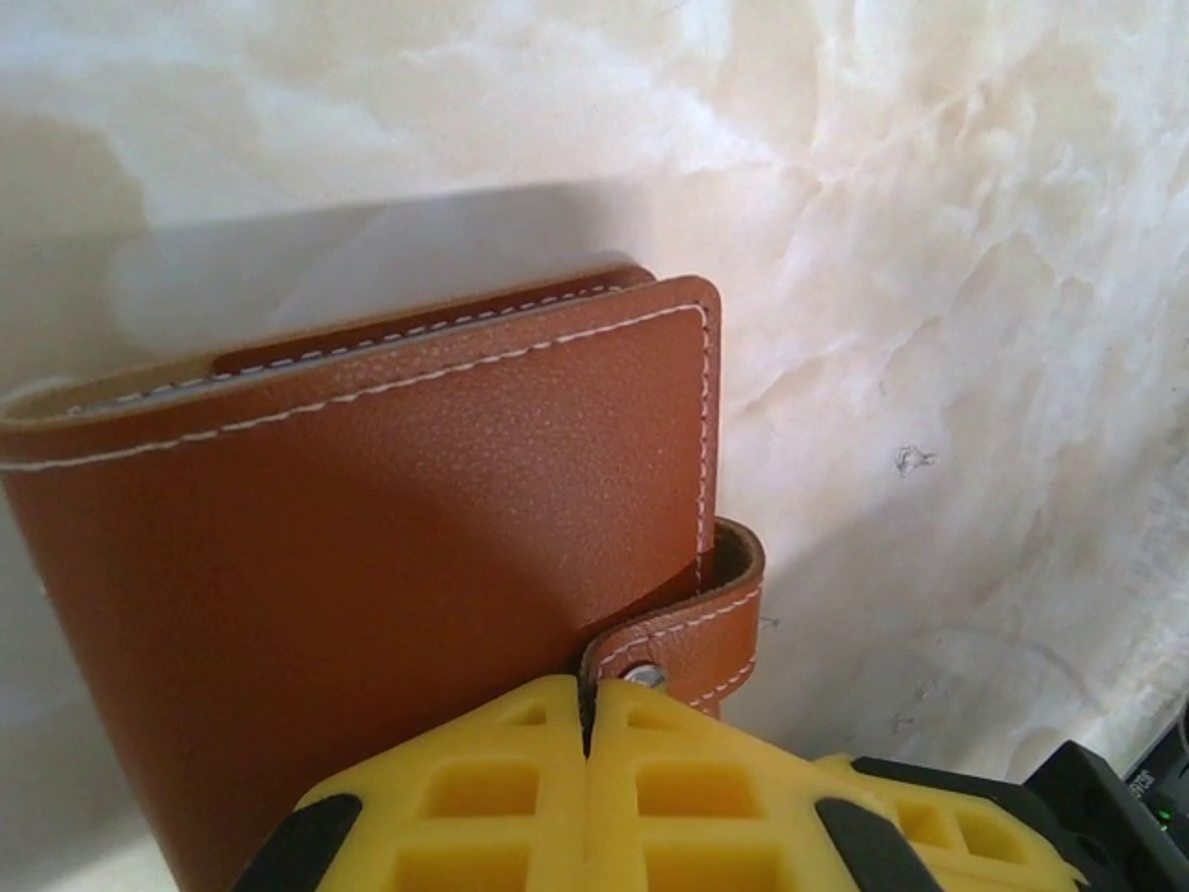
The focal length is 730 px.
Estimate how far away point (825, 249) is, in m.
0.125
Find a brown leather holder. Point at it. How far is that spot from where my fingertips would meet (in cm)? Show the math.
Where the fingertips would meet: pixel (588, 719), depth: about 9.4 cm
Brown leather holder: pixel (311, 543), depth: about 7.0 cm
Forward = object depth - fingertip depth = 7.0 - 9.4 = -2.4 cm
Right of the fingertips: about -2.7 cm
Down from the fingertips: about -2.6 cm
Total distance = sqrt(forward^2 + right^2 + down^2) = sqrt((-2.4)^2 + (-2.7)^2 + (-2.6)^2) = 4.5 cm
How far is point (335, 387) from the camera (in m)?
0.067
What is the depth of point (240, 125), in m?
0.072
